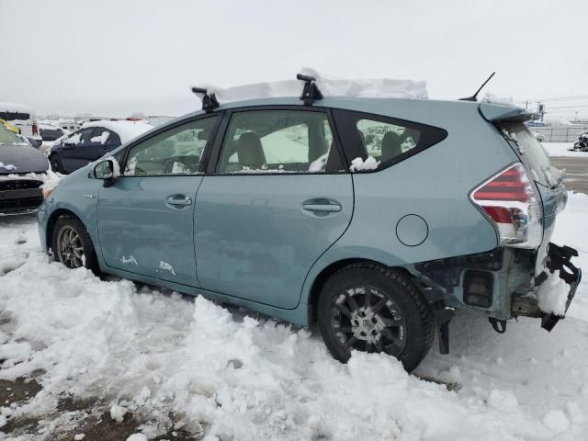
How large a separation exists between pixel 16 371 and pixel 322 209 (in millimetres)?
2129

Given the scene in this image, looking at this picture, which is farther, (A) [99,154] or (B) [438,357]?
(A) [99,154]

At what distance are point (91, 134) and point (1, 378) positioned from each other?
10.0 m

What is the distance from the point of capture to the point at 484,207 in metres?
2.25

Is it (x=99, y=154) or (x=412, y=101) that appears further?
(x=99, y=154)

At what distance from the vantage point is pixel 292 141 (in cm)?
300

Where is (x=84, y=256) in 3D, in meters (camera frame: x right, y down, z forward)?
(-1.95, 0.34, 4.12)

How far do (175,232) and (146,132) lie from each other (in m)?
0.98

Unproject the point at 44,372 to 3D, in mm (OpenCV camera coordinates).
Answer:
(-1524, 929, 2709)

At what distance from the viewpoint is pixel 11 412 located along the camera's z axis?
2363mm

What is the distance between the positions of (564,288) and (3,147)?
7.61 metres

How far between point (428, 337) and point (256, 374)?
3.30 feet

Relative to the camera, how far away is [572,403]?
234 cm

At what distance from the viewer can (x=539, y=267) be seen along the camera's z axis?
2551mm

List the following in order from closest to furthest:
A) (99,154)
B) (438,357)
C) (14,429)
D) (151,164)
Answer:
(14,429)
(438,357)
(151,164)
(99,154)

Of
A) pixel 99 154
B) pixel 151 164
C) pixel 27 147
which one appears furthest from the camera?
pixel 99 154

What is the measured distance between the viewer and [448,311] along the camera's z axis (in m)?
2.45

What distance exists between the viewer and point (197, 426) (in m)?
2.25

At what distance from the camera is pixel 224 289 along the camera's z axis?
3.19 m

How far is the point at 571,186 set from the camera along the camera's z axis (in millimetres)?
10961

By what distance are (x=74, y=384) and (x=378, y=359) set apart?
1777mm

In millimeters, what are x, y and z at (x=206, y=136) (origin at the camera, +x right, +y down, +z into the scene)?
(-663, -635, 3350)
